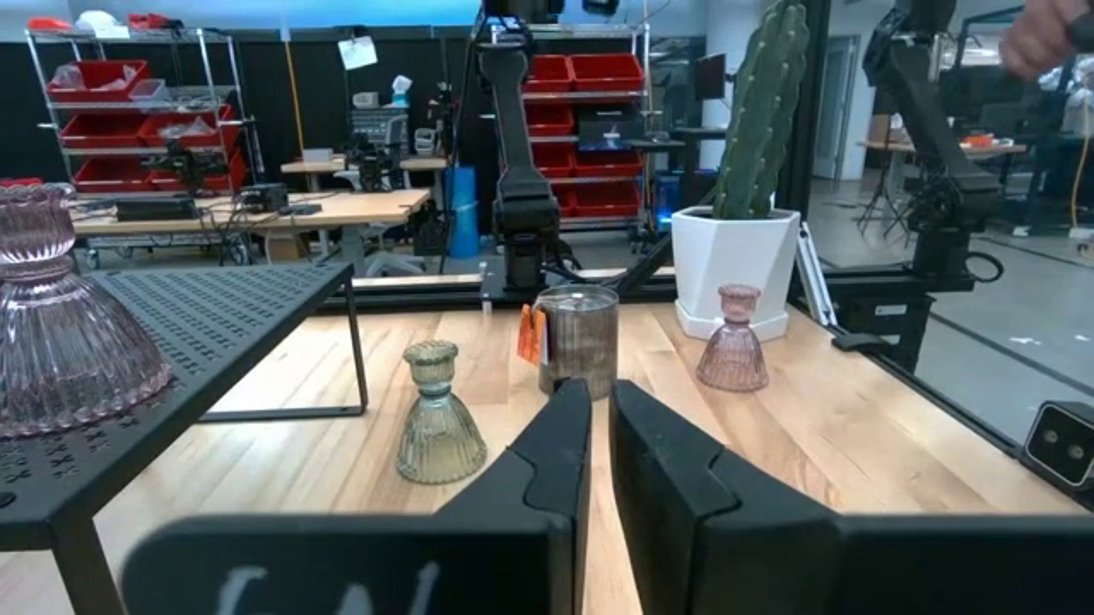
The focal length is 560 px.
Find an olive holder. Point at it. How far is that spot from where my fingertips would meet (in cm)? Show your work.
Where the fingertips would meet: at (602, 409), depth ≈ 11.0 cm
Olive holder: at (433, 410), depth ≈ 41.2 cm
Forward = object depth - fingertip depth = 41.2 - 11.0 = 30.2 cm
Right of the fingertips ≈ -9.8 cm
Down from the fingertips ≈ 5.4 cm
Straight-line distance = sqrt(forward^2 + right^2 + down^2) = sqrt(30.2^2 + (-9.8)^2 + 5.4^2) = 32.2 cm
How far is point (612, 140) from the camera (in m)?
4.596
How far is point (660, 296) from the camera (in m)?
0.789
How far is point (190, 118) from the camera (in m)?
3.881
